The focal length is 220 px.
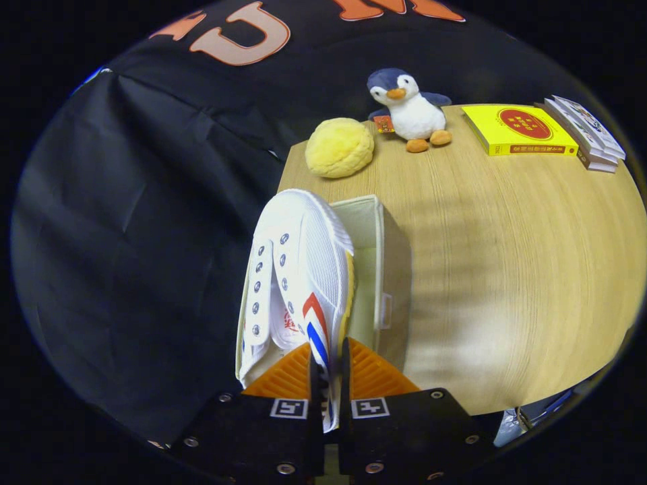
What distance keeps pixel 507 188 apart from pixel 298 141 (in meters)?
0.861

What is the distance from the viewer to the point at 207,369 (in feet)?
2.240

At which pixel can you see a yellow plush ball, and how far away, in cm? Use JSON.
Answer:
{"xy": [339, 147], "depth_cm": 41.8}

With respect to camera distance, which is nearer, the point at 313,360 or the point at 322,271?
the point at 313,360

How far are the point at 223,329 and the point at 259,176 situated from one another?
786mm

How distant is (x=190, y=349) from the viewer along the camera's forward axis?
65.9 centimetres

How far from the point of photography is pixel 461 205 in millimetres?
337

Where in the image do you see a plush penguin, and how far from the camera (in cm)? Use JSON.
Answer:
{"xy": [408, 111], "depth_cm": 34.9}

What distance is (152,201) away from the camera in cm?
61.9

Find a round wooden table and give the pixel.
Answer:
(531, 269)

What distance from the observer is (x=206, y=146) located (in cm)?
72.3

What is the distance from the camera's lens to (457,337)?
26.4 centimetres

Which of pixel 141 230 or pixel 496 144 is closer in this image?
pixel 496 144

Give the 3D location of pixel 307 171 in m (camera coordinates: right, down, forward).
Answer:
(-0.045, -0.230, 0.593)

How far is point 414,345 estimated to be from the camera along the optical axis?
296 millimetres

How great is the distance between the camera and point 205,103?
60.5cm

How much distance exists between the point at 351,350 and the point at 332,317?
0.084 ft

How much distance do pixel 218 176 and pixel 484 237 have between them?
0.929 m

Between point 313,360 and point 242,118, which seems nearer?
point 313,360

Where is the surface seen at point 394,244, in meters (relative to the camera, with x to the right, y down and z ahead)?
(0.085, 0.002, 0.256)
